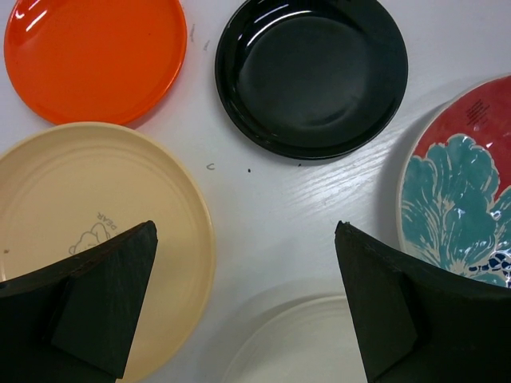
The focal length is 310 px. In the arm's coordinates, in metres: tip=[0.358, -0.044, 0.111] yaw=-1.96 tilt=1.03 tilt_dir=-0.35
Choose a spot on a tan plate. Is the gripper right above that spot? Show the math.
Tan plate: at (97, 192)
Spot straight below the gripper: (258, 235)
Offset right in the image ≈ -0.132 m
Offset up in the image ≈ 0.035 m
Image right, in the arm's axes = (cos(yaw), sin(yaw)) = (cos(-1.96), sin(-1.96)) = (-0.379, -0.925)
Image up, in the arm's axes = (-sin(yaw), cos(yaw)) = (0.925, -0.379)
Move = offset right × image right + offset up × image up = -0.132 × (-0.379, -0.925) + 0.035 × (0.925, -0.379) = (0.082, 0.109) m
Goal = tip + move = (0.358, -0.044) + (0.082, 0.109) = (0.440, 0.065) m
Distance to move = √(0.082² + 0.109²) = 0.136 m
Lined up (within 0.02 m)? 0.136 ≥ 0.02, so no
